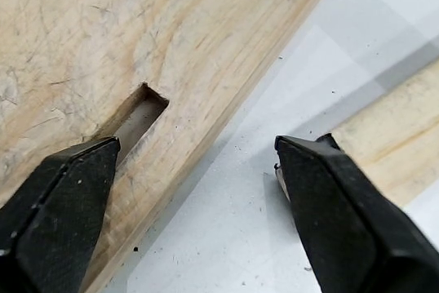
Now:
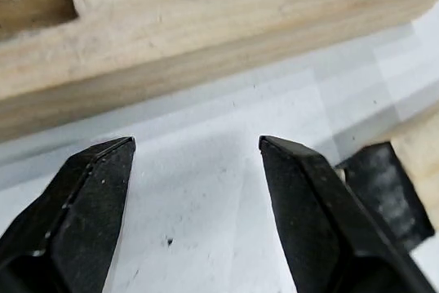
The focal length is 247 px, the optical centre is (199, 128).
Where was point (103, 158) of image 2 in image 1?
on the gripper
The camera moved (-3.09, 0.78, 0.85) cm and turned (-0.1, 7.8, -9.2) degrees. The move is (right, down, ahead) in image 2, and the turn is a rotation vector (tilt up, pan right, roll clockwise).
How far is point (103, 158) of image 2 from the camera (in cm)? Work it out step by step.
Same point in image 1: it moves with the camera, so can't triangulate
Estimated depth: about 7.3 cm
